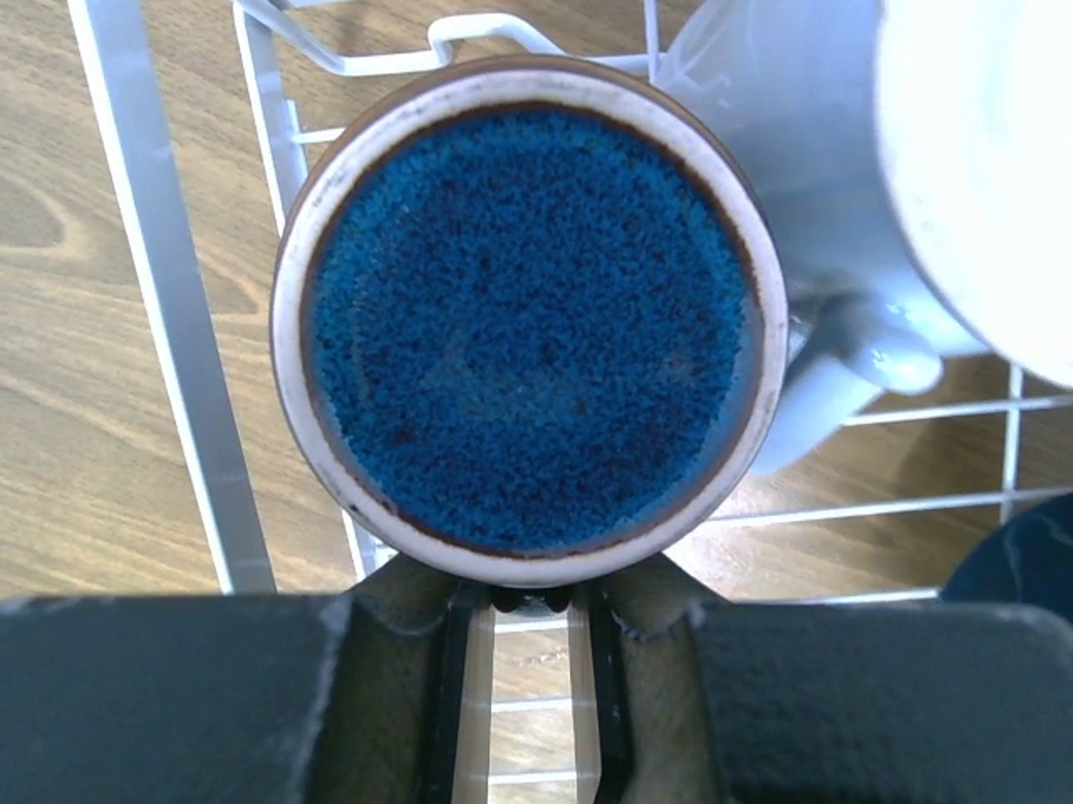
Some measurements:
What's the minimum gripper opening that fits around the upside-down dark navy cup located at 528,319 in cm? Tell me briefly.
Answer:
Somewhere near 6.1 centimeters.
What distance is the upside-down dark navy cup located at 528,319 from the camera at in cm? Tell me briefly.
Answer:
Approximately 7.9 centimeters.
